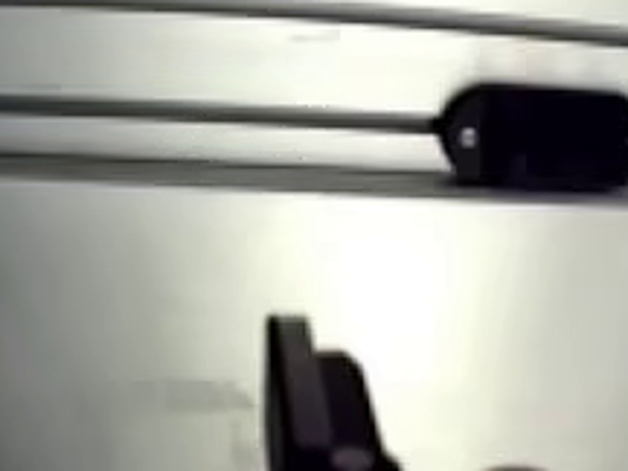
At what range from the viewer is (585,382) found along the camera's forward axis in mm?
576

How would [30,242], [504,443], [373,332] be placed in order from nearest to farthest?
[30,242] < [373,332] < [504,443]

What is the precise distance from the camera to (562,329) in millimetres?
556

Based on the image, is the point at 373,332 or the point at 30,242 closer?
the point at 30,242

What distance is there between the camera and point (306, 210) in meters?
0.501

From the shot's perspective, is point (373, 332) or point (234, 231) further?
point (373, 332)

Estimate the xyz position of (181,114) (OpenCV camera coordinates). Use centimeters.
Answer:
(-5.8, -5.3, 48.4)

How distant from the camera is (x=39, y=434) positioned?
0.545 meters

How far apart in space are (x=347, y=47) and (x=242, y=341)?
15.1 cm

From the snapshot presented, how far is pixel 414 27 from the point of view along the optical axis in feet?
1.569

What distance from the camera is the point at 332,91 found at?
486 mm

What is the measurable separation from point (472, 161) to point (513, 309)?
0.086 metres

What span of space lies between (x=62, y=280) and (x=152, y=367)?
65mm

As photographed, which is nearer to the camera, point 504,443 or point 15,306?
point 15,306

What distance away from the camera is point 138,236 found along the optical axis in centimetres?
49.5

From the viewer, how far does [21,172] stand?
47.4 centimetres

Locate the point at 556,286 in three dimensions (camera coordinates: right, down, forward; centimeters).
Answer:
(12.0, 2.5, 54.1)

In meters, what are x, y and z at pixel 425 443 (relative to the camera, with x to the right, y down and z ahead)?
(0.060, 0.109, 0.580)

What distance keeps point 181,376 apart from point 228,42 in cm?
16.8

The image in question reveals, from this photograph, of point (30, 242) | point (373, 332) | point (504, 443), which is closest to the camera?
point (30, 242)

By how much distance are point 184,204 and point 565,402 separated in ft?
0.771

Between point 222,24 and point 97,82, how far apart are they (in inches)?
2.33

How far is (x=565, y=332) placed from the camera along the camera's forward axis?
0.558 m
